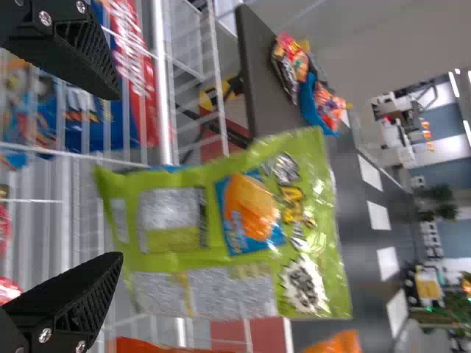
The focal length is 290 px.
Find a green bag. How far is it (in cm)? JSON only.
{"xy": [221, 243], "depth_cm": 24.1}
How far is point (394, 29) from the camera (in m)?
1.353
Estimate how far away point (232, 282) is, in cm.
24.1
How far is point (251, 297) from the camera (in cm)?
24.1
